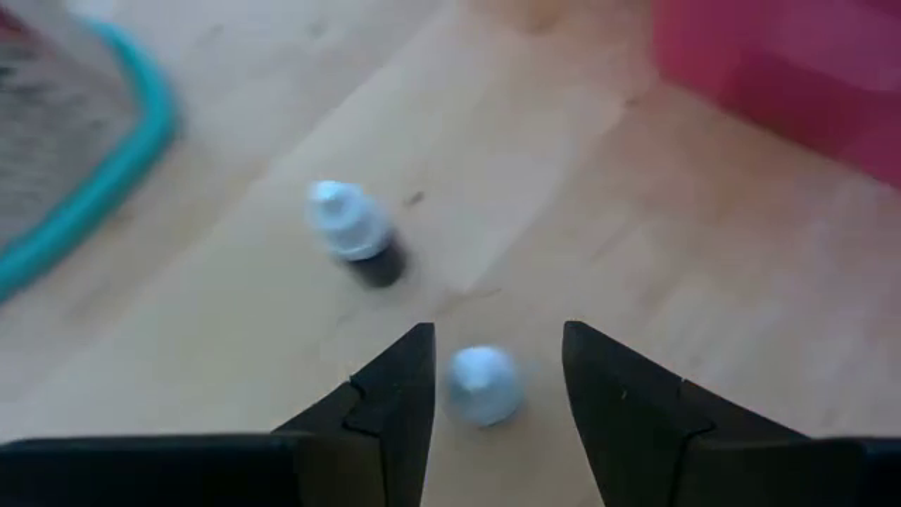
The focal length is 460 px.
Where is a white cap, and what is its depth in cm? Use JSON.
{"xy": [345, 216], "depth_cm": 12.2}
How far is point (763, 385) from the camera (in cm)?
12.4
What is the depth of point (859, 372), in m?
0.122
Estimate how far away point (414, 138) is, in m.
0.171
